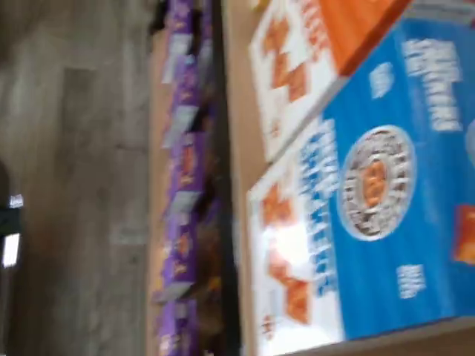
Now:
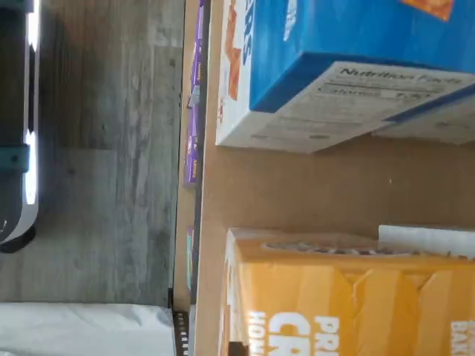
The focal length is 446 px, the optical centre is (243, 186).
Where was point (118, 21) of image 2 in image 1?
[80, 225]
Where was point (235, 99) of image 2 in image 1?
[306, 324]
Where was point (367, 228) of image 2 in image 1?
out of view
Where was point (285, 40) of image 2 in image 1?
[406, 297]
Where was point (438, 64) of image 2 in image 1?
out of view
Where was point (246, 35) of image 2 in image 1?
[316, 272]
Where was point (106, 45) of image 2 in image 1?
[68, 250]
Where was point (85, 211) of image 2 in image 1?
out of view
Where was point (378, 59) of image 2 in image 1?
out of view
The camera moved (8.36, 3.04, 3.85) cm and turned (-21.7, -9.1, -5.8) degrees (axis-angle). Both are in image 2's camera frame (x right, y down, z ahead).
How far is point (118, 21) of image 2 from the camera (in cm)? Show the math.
Match in image 1: (80, 225)
Lens distortion: small
Corrected for the turn = (80, 225) rotated by (21.7, 9.1, 5.8) degrees = (157, 41)
Disparity in x = 157 − 118 = 39 px
Pixels from centre = 157 − 243 = -86 px
Depth = (focal length × move right − pixels from centre × move ahead) ÷ disparity = (446 × 8.36 − (-86) × 3.85) ÷ 39 = (3728.56 − (-331.1)) ÷ 39 = 4059.66 ÷ 39 = 104.1 cm
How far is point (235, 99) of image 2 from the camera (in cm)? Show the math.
Match in image 1: (306, 324)
Lens distortion: small
Corrected for the turn = (306, 324) rotated by (21.7, 9.1, 5.8) degrees = (371, 162)
Disparity in x = 371 − 235 = 136 px
Pixels from centre = 371 − 243 = 128 px
Depth = (focal length × move right − pixels from centre × move ahead) ÷ disparity = (446 × 8.36 − 128 × 3.85) ÷ 136 = (3728.56 − 492.8) ÷ 136 = 3235.76 ÷ 136 = 23.8 cm
